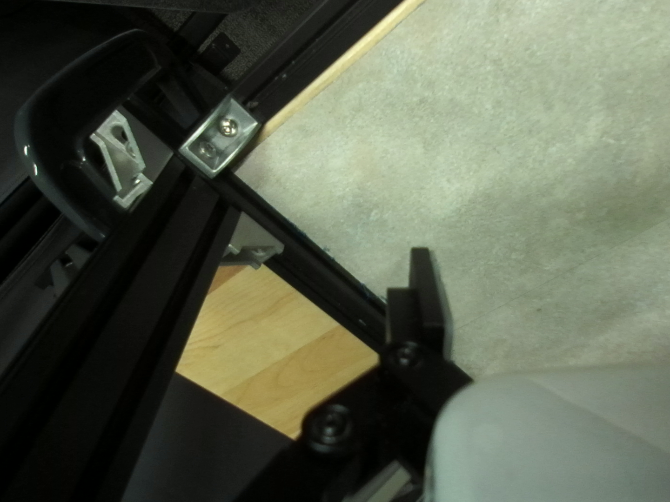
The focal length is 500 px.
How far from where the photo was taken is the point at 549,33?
202mm

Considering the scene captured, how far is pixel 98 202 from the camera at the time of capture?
241 millimetres

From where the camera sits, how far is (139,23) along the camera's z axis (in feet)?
3.36

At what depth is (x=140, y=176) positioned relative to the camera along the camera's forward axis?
0.21 m

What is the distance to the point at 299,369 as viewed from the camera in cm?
35.1

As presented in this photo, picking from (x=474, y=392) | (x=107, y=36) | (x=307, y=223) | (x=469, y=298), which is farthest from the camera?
(x=107, y=36)

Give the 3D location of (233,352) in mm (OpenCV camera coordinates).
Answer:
(-68, 69, 343)

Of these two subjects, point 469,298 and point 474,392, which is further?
point 469,298

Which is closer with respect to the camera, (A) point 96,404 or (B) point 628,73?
(A) point 96,404

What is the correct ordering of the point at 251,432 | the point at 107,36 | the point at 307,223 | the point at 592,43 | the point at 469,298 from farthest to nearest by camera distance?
the point at 107,36 > the point at 251,432 > the point at 469,298 > the point at 307,223 > the point at 592,43

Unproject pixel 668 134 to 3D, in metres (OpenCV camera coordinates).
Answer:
(0.157, -0.055, 0.225)

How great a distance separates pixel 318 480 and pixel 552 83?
0.20 m

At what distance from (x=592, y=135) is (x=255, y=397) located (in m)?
0.28

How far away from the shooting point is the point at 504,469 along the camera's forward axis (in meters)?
0.07

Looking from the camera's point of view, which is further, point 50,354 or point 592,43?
point 592,43

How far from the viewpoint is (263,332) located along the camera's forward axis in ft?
1.08

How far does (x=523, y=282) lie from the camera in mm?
287

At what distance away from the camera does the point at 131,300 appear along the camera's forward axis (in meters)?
0.17

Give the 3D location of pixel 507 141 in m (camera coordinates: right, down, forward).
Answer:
(0.082, -0.052, 0.233)

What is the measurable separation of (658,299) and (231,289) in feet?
0.85

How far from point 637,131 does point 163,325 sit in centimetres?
22.3

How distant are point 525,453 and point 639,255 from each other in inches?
9.89

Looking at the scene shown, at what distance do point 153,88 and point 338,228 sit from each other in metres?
0.18
